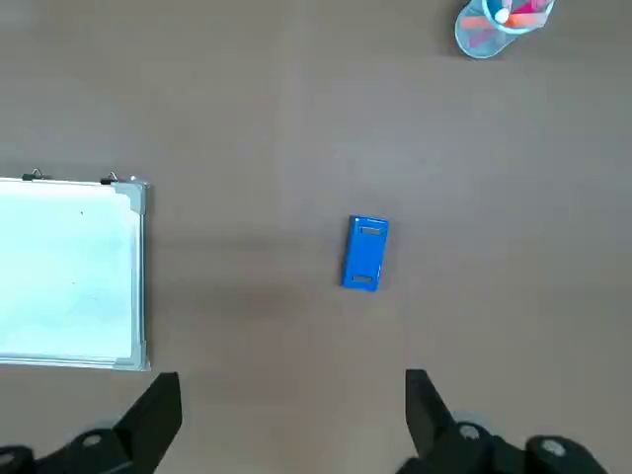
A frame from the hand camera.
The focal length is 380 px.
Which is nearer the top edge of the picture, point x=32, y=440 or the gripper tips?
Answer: the gripper tips
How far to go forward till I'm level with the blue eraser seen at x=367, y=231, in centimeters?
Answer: 40.6
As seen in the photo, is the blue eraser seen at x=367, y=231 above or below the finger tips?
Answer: above
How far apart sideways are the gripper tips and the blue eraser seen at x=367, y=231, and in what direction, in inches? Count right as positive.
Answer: +3.2
